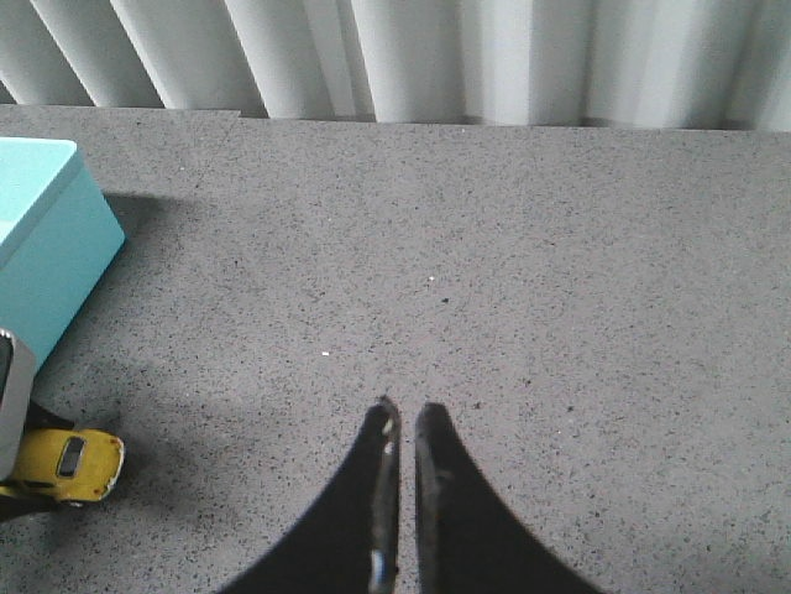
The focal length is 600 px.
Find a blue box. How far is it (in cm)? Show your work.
Position in the image: (62, 235)
Edges: (62, 140), (62, 333)
Apparent span = 333 - 140 = 193 px
Actual span ~ 15.5 cm
Distance from the camera = focal length * actual span / apparent span = 600 * 15.5 / 193 = 48.2 cm
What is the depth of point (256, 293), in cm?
49.7
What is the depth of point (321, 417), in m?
0.42
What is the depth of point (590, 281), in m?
0.46
